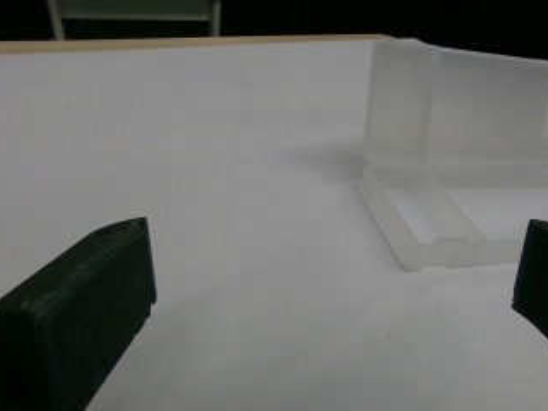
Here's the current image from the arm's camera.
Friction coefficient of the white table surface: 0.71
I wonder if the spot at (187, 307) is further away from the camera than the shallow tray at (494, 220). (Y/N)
N
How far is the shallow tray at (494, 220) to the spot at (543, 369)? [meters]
0.108 m
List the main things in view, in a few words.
Clear plastic case, white tabletop, two dark gripper fingers
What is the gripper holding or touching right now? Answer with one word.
Nothing
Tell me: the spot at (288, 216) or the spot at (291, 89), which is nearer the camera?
the spot at (288, 216)
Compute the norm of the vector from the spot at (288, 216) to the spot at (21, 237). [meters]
0.132 m
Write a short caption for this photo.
Open clear plastic case on a white table
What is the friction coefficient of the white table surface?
The white table surface has a friction coefficient of 0.71.
